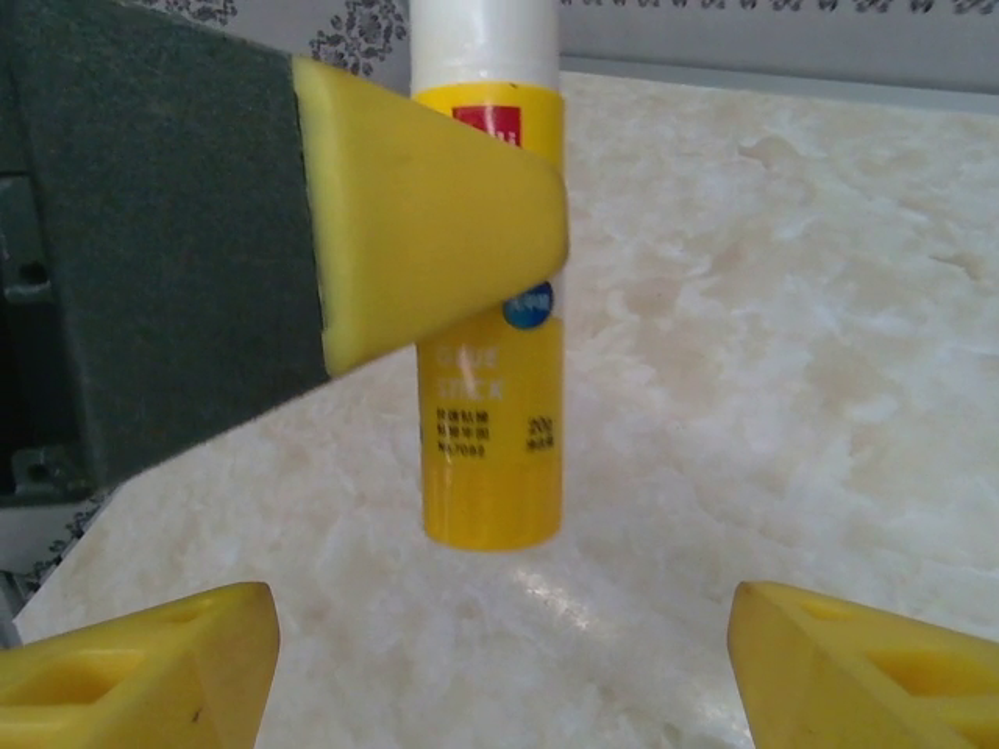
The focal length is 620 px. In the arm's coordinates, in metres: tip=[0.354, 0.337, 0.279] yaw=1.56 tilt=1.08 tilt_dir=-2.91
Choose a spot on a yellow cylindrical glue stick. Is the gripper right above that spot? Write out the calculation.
Yellow cylindrical glue stick: pixel (484, 53)
Spot straight below the gripper: (720, 721)
Error right in the image ~ 0.017 m, ignoring height (the point only appears left of the landing spot because of the viewpoint)
Error up in the image ~ 0.067 m
Image right, in the arm's axes = (cos(yaw), sin(yaw)) = (cos(1.56), sin(1.56)) = (0.011, 1.000)
Image up, in the arm's axes = (-sin(yaw), cos(yaw)) = (-1.000, 0.011)
Move = error right * image right + error up * image up = 0.017 * (0.011, 1.000) + 0.067 * (-1.000, 0.011) = (-0.067, 0.018) m
New position = tip + move = (0.354, 0.337) + (-0.067, 0.018) = (0.287, 0.355) m
Distance to move = sqrt((-0.067)**2 + 0.018**2) = 0.069 m
Lined up (within 0.02 m)? 0.069 >= 0.02, so no
